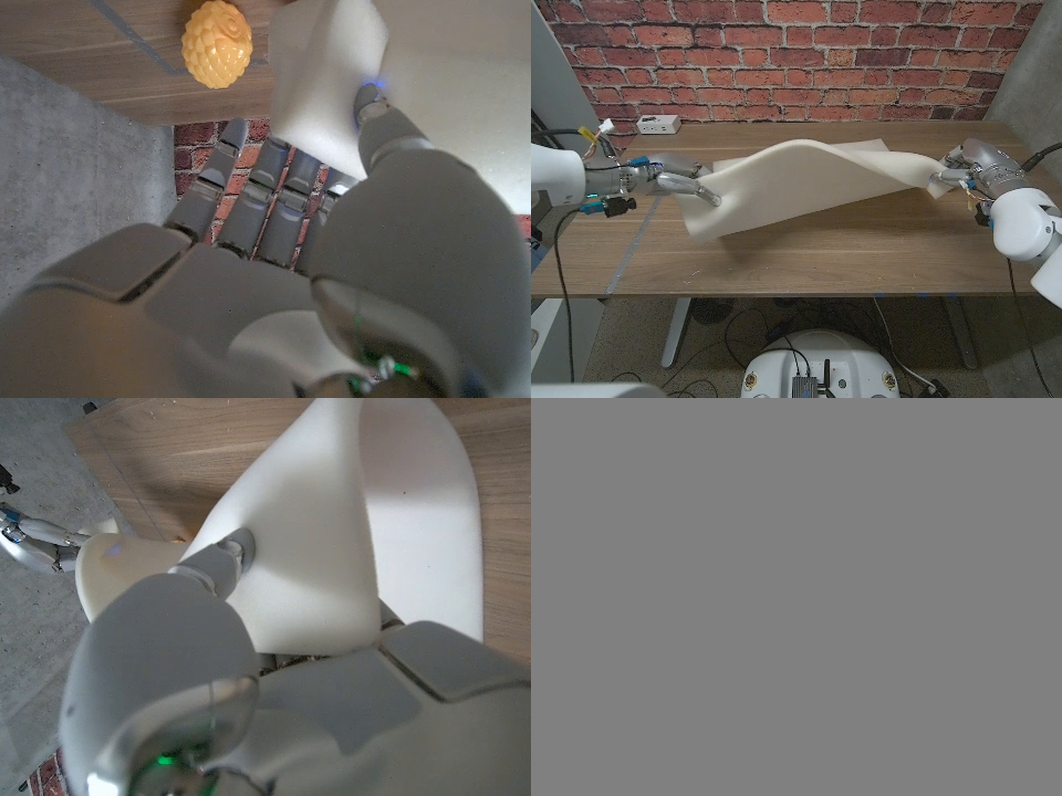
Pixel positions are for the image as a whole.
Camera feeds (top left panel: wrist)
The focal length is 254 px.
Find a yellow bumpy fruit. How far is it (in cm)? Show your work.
Position in the image: (217, 43)
Edge pixels: (187, 68), (246, 20)
Span in the image = √((246 − 187)² + (68 − 20)²) = 76 px
True span ≈ 9.4 cm
Depth = focal length × true span / span in the image = 254 × 9.4 / 76 = 31.4 cm
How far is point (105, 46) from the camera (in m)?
0.392
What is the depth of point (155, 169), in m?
0.784
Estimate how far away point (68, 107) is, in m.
0.510
